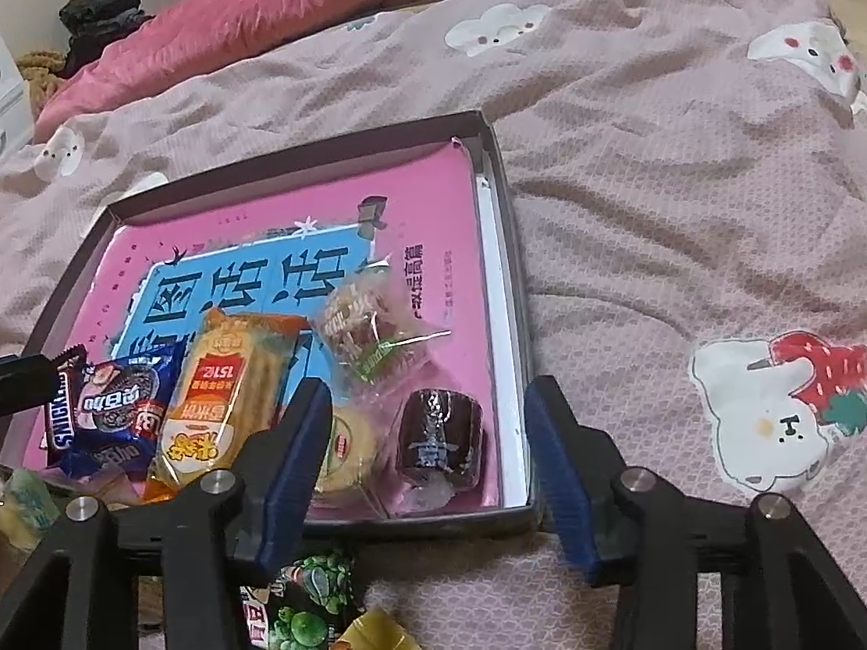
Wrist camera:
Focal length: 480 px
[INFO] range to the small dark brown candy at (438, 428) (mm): 148
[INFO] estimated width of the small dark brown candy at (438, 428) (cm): 3
